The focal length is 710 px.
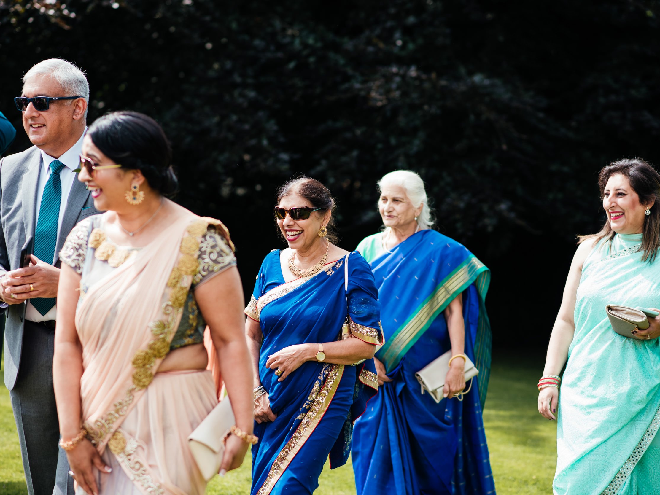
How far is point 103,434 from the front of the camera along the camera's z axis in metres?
2.21

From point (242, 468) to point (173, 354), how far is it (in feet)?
11.7

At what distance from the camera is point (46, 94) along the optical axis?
10.1 ft

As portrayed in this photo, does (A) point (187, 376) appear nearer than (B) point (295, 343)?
Yes

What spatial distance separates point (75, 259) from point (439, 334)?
9.91 feet

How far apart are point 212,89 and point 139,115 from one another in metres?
7.76

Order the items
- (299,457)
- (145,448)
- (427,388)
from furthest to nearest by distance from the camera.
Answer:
(427,388), (299,457), (145,448)

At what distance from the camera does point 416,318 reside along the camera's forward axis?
4.78 m

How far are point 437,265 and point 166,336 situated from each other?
2970 millimetres

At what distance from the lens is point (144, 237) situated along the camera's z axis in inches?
89.8

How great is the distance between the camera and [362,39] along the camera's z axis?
10126mm

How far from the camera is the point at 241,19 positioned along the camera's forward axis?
1009 centimetres

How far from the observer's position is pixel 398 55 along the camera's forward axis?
1005 cm

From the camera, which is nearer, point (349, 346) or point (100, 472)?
point (100, 472)

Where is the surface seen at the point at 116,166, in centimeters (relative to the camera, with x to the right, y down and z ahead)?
(-66, -25, 223)

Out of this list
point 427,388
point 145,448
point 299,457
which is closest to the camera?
point 145,448

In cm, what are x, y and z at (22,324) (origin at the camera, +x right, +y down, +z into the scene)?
(-129, 32, 301)

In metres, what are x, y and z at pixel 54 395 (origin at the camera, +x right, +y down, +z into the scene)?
(-1.15, 0.62, 2.99)

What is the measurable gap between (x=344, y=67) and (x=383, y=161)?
145 centimetres

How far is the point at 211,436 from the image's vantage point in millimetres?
2188

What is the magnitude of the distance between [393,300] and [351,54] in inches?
242

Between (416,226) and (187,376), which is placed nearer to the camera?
(187,376)

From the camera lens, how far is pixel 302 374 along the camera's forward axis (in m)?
3.54
